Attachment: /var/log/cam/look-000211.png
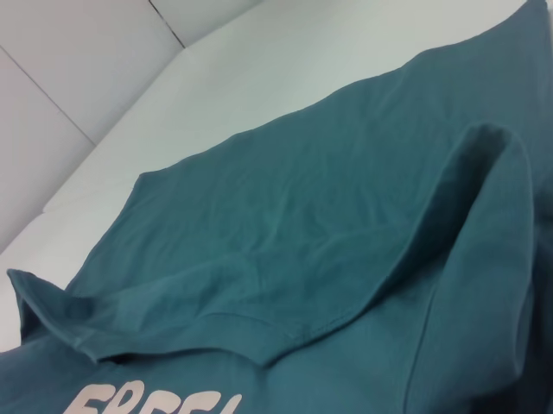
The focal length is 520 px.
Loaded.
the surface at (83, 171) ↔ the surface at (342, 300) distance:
83.3 cm
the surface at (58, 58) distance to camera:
109.5 cm
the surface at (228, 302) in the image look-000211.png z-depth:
37.6 cm
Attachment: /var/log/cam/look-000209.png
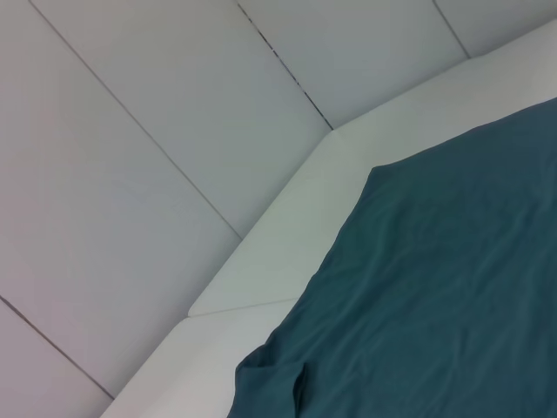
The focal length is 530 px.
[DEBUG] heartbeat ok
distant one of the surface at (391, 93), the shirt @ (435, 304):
The surface at (391, 93)
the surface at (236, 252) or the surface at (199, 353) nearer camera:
The surface at (199, 353)
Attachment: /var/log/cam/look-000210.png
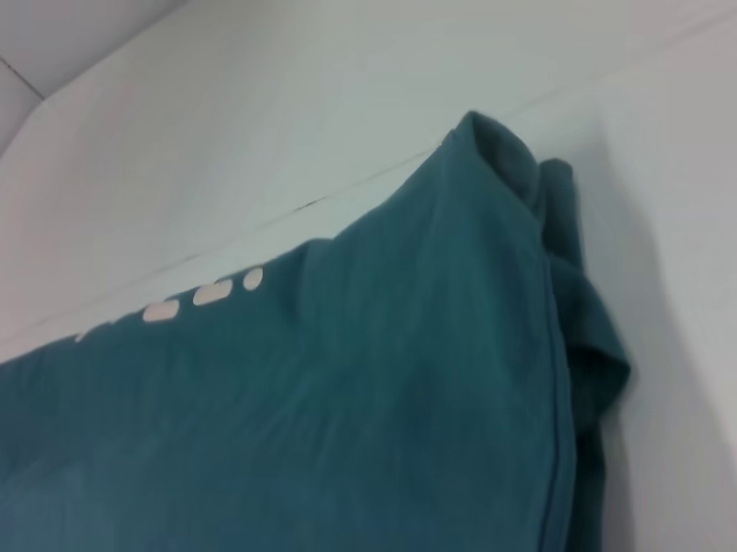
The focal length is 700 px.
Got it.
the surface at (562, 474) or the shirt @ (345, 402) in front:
The surface at (562, 474)
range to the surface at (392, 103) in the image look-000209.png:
109.0 cm
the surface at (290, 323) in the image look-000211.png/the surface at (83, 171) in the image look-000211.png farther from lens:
The surface at (83, 171) in the image look-000211.png
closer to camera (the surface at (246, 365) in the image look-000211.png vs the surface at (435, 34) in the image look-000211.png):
The surface at (246, 365) in the image look-000211.png
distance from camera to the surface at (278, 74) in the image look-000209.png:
121.0 cm
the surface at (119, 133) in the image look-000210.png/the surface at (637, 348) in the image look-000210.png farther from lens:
The surface at (119, 133) in the image look-000210.png
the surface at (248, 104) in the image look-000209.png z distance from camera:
114.9 cm
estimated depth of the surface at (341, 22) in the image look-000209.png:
106.1 cm
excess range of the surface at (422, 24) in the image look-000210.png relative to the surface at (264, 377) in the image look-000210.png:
17.6 cm
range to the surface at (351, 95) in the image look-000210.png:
53.8 cm
